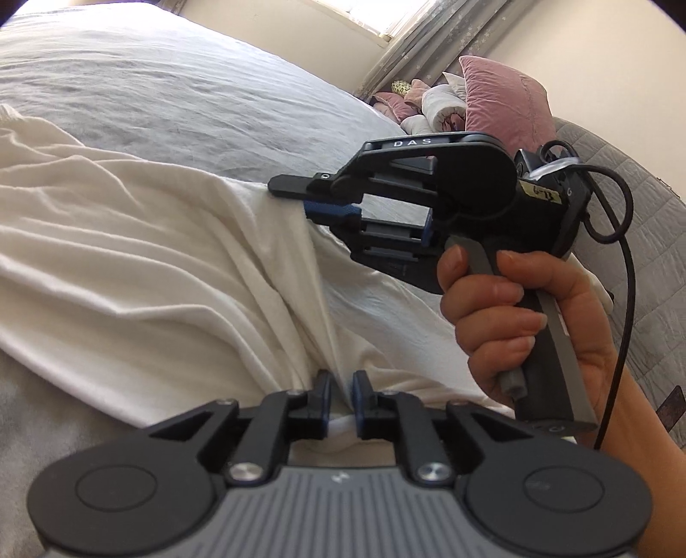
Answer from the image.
Prompt: Where in the image do you see a white shirt, and how far from the camera (in mm)? (Use "missing" if it's out of view.)
Response: 142,265, 128 millimetres

Prompt: Does point 305,201 appear closer to the camera than point 537,82 in this picture? True or false?
Response: true

